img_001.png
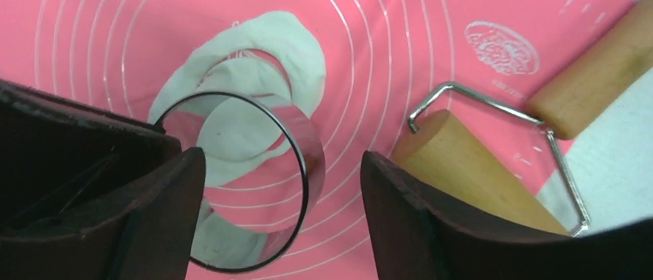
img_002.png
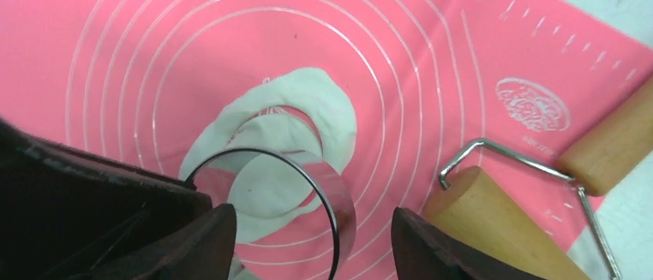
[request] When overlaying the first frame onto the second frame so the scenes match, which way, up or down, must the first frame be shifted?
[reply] down
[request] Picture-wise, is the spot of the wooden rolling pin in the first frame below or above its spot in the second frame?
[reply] above
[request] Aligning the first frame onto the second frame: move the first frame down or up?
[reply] down
